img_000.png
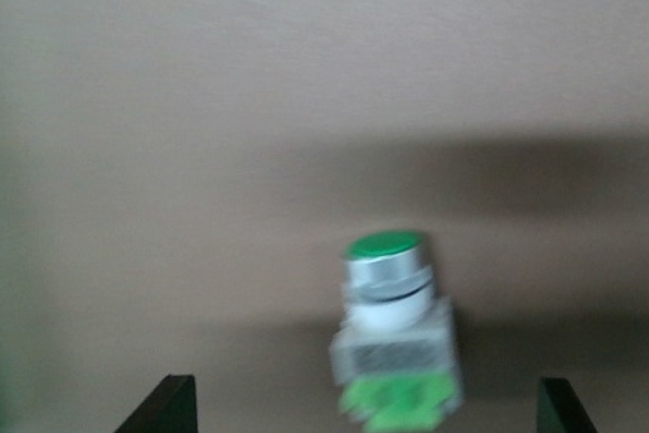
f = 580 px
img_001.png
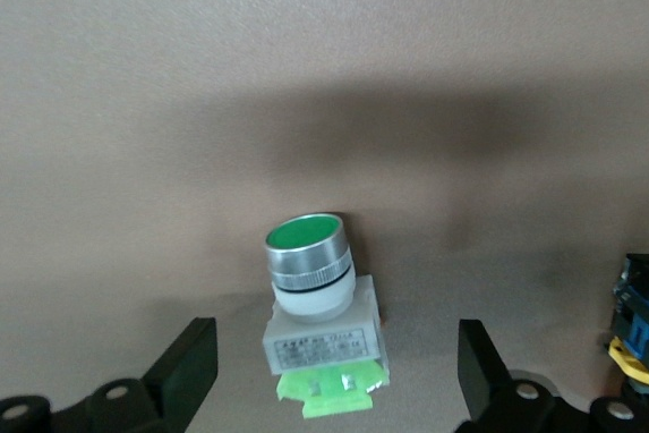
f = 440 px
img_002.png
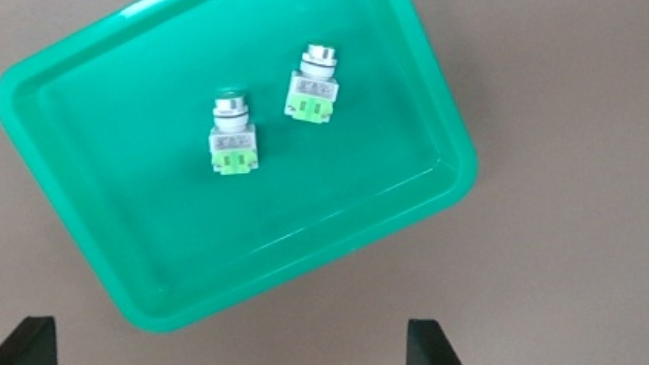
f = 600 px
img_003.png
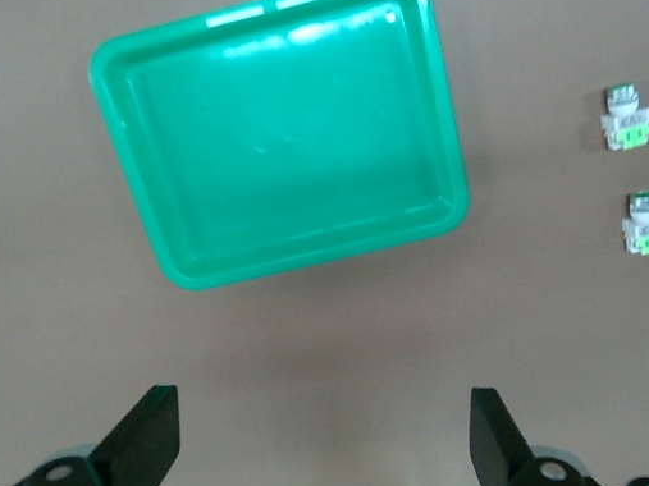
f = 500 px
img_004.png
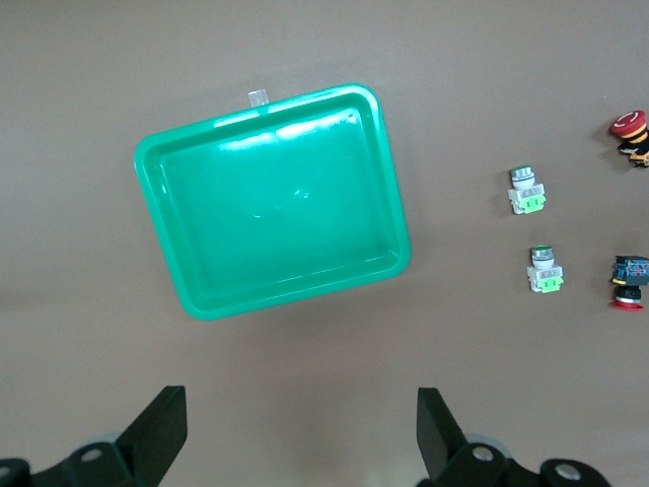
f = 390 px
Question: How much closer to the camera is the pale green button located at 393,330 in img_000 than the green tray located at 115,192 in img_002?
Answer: 12.8 inches

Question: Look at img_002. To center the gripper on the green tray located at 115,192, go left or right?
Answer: left

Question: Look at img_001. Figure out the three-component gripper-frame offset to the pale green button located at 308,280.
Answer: 0.3 inches left, 1.1 inches up and 0.8 inches back

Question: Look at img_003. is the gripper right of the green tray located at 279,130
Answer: yes

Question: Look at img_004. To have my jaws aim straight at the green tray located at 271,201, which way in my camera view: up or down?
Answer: up

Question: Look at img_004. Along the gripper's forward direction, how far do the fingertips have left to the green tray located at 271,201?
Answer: 15.7 inches

